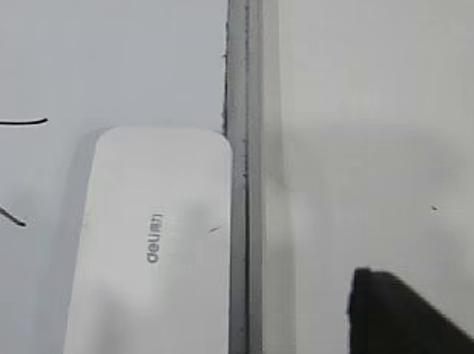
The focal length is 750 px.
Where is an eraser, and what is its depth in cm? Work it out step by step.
Position in the image: (149, 272)
Opposite edges: (73, 273), (230, 277)
Span in pixels = √((230 − 73)² + (277 − 273)²) = 157 px
True span ≈ 6.2 cm
Distance from the camera = focal length × true span ÷ span in pixels = 750 × 6.2 ÷ 157 = 29.6 cm
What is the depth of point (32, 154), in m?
0.36
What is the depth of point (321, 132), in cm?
37.4
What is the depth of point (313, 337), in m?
0.32
